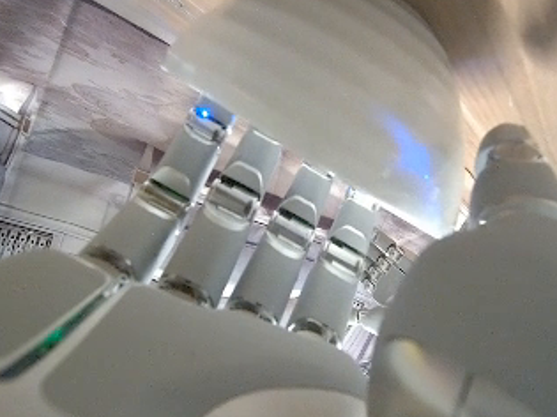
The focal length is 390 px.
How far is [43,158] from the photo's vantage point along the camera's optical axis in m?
0.659

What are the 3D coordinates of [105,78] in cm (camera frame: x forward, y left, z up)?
(67.6, 28.6, 20.0)

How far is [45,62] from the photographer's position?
631mm

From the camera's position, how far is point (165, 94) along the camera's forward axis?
726mm

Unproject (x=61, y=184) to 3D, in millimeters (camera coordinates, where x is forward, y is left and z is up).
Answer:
(666, 354, 36)

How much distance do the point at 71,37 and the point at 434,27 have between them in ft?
2.115

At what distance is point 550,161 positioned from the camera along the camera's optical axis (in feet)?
0.681

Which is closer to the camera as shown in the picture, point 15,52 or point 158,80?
point 15,52

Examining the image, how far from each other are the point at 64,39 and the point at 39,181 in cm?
20.9

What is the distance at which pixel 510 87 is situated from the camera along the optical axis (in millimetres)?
158

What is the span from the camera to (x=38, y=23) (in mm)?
608

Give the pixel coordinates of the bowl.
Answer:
(319, 57)

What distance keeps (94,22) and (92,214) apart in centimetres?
28.6

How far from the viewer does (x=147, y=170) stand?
72.6cm

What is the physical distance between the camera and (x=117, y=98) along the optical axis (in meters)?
0.692

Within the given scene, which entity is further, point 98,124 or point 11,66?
point 98,124

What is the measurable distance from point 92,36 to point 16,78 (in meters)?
0.126
